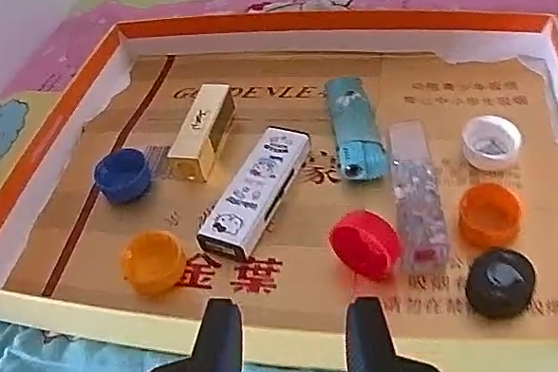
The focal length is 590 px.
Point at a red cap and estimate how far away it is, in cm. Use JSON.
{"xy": [364, 245], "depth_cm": 24.2}
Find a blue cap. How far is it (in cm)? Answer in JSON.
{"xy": [120, 176], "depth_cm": 30.8}
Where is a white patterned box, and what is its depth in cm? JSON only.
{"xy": [255, 195], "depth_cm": 28.0}
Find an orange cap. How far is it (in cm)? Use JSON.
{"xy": [491, 216], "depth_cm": 26.4}
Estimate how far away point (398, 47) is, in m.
0.371
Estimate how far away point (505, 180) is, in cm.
28.3
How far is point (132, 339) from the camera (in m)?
0.233
